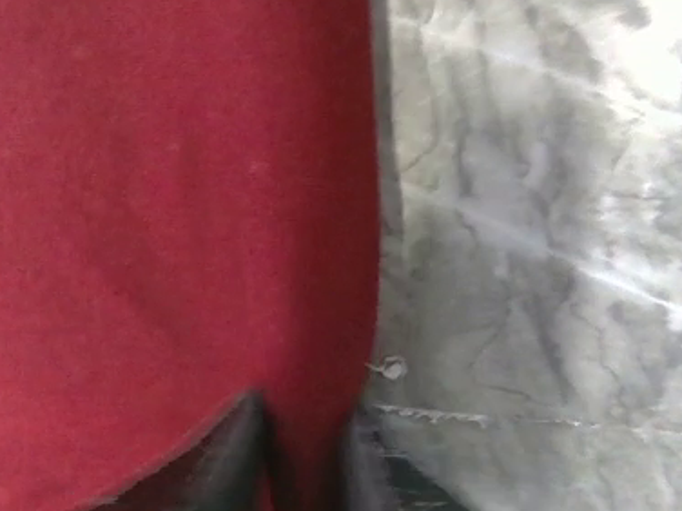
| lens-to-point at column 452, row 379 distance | 0.142 m |
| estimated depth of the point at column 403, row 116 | 0.140 m |
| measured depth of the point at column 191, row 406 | 0.161 m |
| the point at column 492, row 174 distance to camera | 0.134 m |
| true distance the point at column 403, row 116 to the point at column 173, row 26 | 0.052 m |
